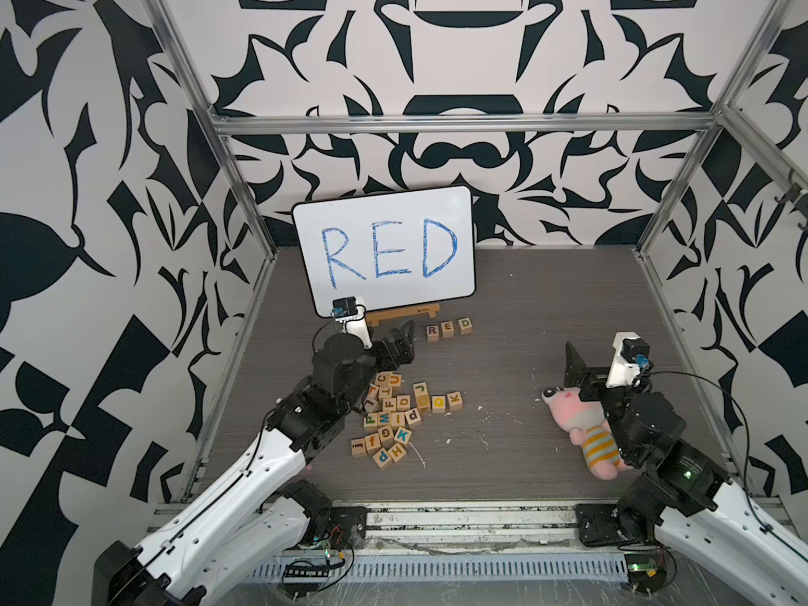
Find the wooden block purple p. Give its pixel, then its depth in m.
(413, 418), 0.866 m
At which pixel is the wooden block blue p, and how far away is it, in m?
(382, 456), 0.818 m
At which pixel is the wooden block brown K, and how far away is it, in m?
(455, 400), 0.891 m
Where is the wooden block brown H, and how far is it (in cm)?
(396, 452), 81.9 cm
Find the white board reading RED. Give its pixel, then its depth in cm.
(375, 252), 95.3 cm
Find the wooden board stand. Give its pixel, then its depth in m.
(432, 310), 1.037 m
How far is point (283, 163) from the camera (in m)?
1.05
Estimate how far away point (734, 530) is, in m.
0.51
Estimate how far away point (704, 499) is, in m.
0.52
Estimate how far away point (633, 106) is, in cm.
93.9
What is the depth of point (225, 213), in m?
1.03
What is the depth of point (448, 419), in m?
0.90
